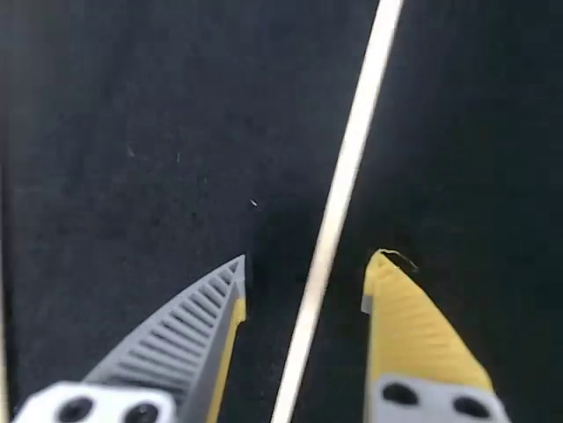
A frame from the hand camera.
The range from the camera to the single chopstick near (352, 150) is 11.9cm.
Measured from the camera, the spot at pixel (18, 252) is 12.4cm away.
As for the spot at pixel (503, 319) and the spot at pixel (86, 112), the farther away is the spot at pixel (503, 319).
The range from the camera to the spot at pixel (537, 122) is 11.8cm.
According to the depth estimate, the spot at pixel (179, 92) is 11.5cm from the camera.
